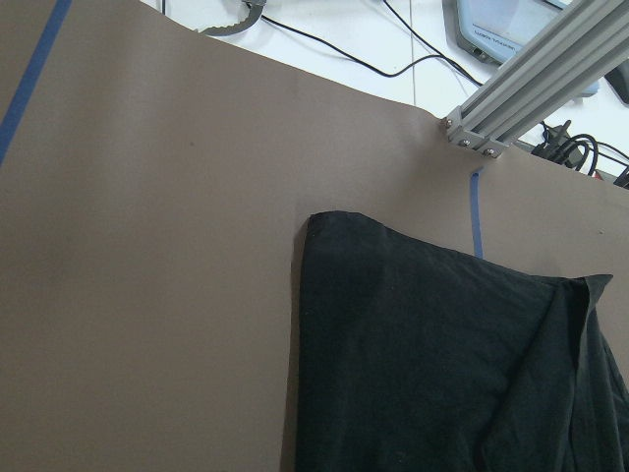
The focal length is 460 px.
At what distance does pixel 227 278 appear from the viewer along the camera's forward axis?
1.089ft

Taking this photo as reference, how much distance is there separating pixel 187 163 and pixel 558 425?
0.380 meters

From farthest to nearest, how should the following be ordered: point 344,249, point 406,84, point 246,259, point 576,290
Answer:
point 406,84 > point 576,290 > point 344,249 > point 246,259

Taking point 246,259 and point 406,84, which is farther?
point 406,84

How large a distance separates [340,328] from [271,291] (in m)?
0.059

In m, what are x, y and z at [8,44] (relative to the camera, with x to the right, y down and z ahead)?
(-0.225, -0.143, 0.334)

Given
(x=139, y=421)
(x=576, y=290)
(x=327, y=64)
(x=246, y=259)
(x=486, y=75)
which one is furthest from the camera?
(x=486, y=75)

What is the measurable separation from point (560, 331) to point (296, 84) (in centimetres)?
34.2

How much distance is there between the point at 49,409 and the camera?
0.854 feet

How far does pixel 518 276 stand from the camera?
437mm

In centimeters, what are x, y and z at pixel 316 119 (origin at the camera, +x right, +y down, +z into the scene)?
(0.2, -11.0, 42.3)

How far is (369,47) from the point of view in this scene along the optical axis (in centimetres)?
65.5

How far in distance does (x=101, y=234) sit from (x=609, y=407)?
1.514 feet

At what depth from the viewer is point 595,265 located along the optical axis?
1.648ft

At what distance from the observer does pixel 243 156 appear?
0.377 metres

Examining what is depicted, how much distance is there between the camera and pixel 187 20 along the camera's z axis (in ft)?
1.788

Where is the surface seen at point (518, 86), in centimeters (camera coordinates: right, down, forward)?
(17.9, -13.5, 40.3)

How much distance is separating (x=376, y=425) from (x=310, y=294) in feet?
0.346

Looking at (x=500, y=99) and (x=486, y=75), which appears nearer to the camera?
(x=500, y=99)

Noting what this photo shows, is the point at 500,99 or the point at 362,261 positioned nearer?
the point at 362,261

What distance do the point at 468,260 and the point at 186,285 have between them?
25.5 cm

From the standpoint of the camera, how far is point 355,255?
1.220 ft

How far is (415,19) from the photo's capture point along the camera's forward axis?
723mm
